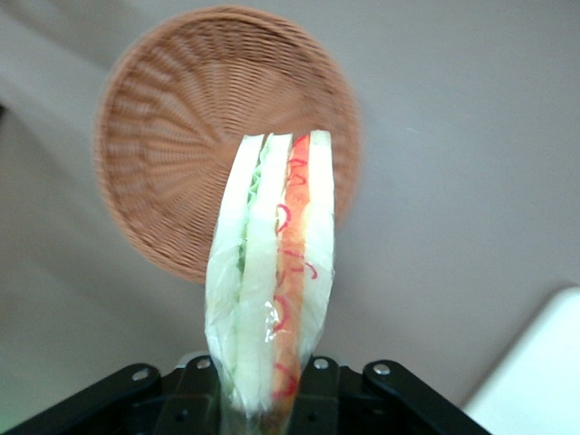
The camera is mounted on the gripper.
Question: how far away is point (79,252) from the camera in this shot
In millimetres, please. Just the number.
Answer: 464

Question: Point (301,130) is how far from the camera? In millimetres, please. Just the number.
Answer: 401

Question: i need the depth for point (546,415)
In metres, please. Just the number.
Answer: 0.413

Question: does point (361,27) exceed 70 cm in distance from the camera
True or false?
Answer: false

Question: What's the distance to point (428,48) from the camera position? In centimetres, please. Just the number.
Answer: 39.2

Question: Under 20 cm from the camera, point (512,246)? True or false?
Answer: false

